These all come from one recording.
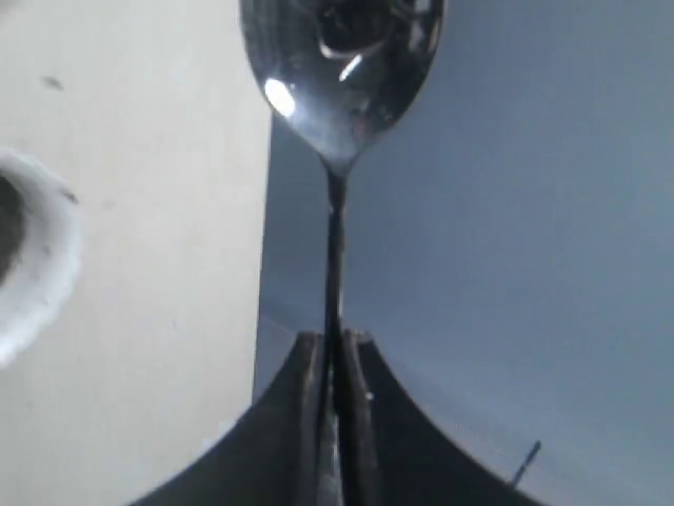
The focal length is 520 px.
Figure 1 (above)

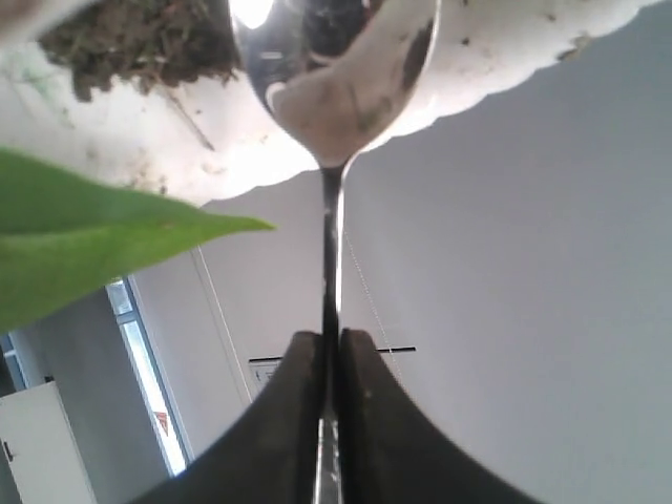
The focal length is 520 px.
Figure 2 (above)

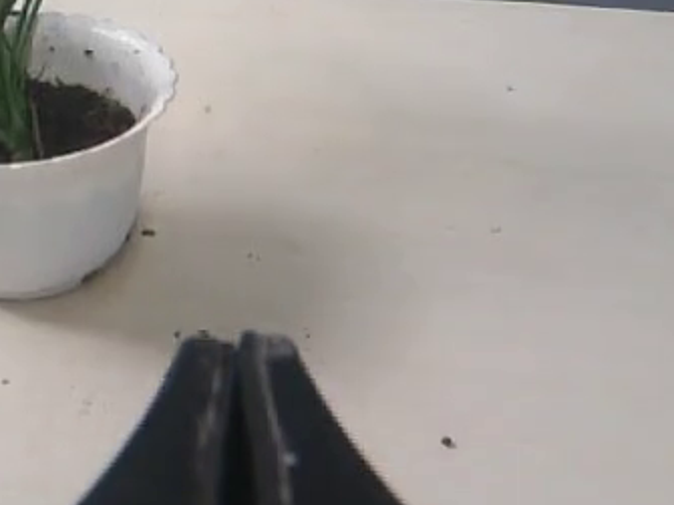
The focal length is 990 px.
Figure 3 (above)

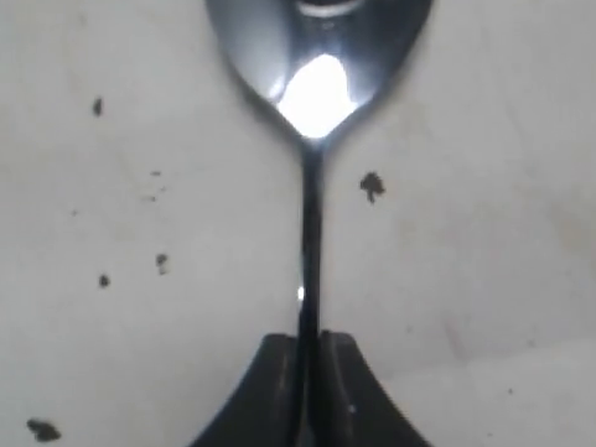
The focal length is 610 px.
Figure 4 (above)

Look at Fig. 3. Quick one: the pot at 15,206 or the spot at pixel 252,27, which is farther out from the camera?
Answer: the spot at pixel 252,27
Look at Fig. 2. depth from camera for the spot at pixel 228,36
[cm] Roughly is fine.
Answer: about 12 cm
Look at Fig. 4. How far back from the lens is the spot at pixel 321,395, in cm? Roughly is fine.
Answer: about 10 cm
